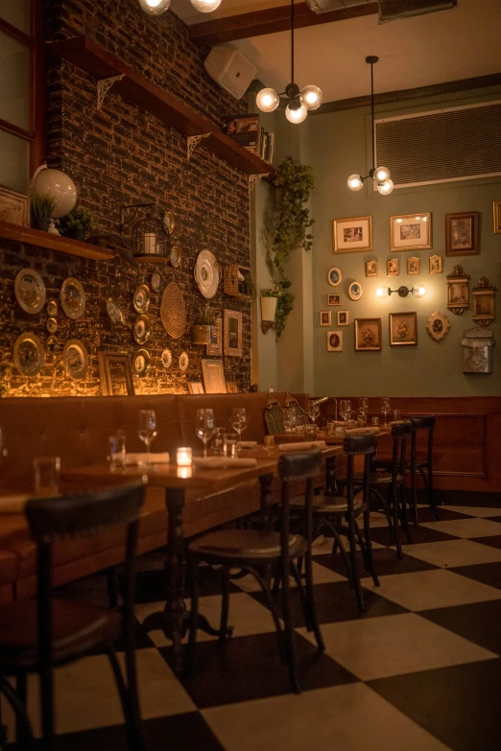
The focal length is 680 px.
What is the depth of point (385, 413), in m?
6.092
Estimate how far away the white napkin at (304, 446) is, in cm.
355.0
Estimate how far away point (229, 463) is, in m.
2.779
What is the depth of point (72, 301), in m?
4.684
